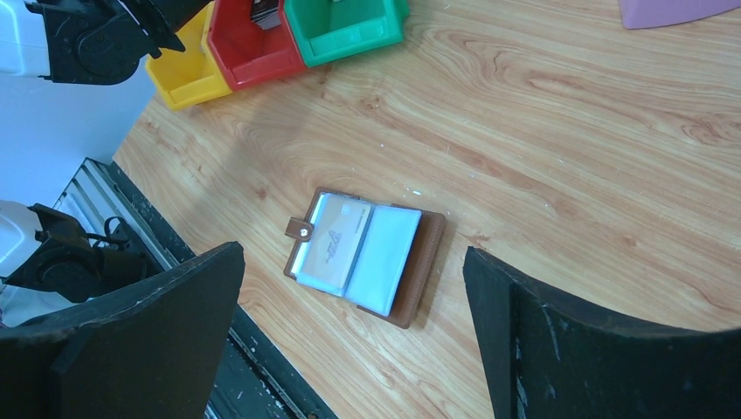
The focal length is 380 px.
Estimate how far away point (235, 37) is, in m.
0.500
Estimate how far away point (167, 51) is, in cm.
53.7
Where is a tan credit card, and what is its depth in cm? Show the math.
Position in the image: (341, 223)
Endpoints: (321, 280), (349, 198)
Size in pixels = √((349 − 321)² + (280 − 198)²) = 87 px
Real size ≈ 8.8 cm
Depth = focal length × real size / size in pixels = 380 × 8.8 / 87 = 38.4 cm
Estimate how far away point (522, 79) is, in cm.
35.3
